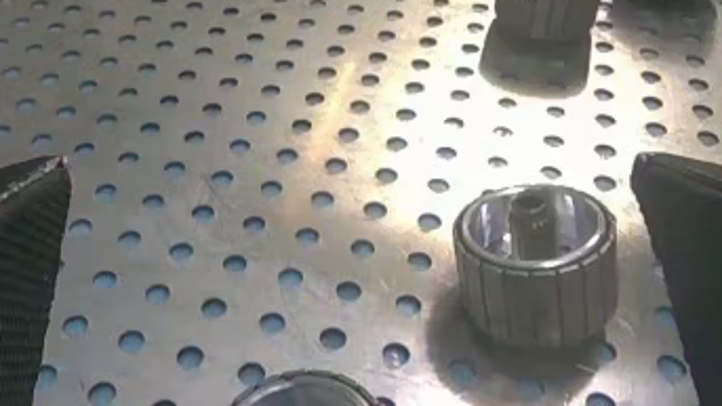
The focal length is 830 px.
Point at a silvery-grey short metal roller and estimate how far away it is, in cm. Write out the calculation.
Location: (535, 245)
Opposite edges: (531, 185), (541, 345)
Span in the image = sqrt((541 - 531)^2 + (345 - 185)^2) = 160 px
Actual span ≈ 3.6 cm
Depth = focal length * actual span / span in the image = 830 * 3.6 / 160 = 18.7 cm
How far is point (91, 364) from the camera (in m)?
0.187
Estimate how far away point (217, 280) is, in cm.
20.6
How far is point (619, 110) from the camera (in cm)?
25.8
